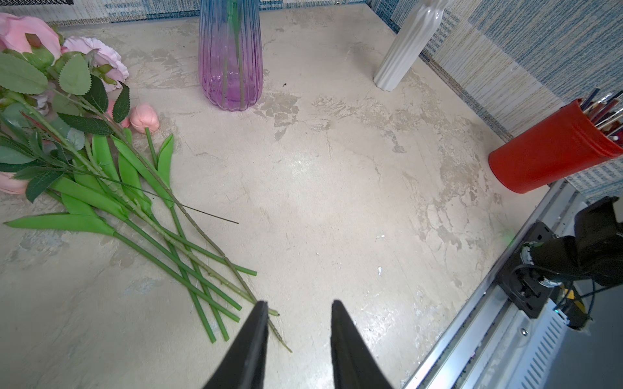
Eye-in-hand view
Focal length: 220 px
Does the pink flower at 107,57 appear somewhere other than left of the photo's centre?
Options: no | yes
no
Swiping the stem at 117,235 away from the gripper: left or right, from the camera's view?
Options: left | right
left
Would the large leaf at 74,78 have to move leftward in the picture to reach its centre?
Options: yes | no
no
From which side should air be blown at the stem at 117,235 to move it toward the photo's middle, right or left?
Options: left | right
left
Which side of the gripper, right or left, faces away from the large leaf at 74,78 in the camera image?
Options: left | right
right
